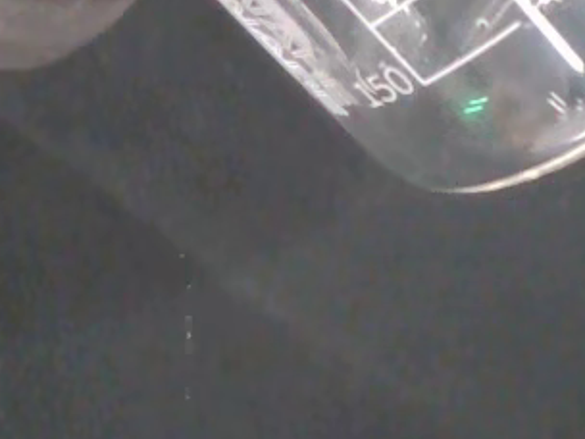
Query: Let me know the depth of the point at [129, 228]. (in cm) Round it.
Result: approximately 29 centimetres
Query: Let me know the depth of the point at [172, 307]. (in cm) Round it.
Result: approximately 30 centimetres
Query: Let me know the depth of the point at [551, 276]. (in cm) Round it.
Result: approximately 36 centimetres
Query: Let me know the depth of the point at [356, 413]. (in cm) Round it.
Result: approximately 33 centimetres
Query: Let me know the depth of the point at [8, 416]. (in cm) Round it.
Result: approximately 27 centimetres
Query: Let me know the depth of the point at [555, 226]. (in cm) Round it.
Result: approximately 36 centimetres
